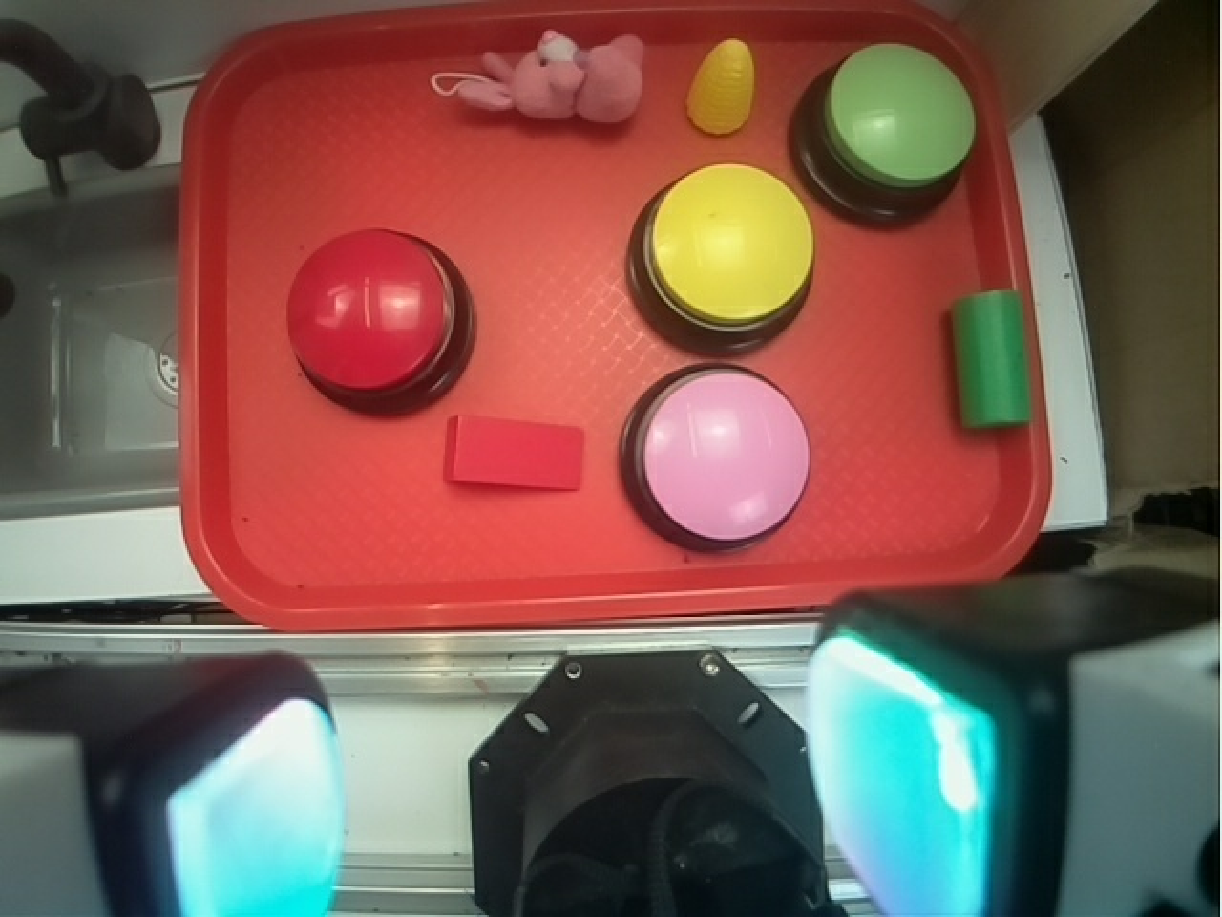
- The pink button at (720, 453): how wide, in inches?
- It's about 2.9 in across.
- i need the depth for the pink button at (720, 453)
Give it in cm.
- 28.2 cm, roughly.
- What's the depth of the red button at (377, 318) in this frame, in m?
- Roughly 0.282 m from the viewpoint.
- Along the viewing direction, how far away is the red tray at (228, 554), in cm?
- About 30.0 cm from the camera.
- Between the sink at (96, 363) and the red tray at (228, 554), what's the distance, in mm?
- My estimate is 131 mm.
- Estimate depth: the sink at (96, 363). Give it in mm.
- 317 mm.
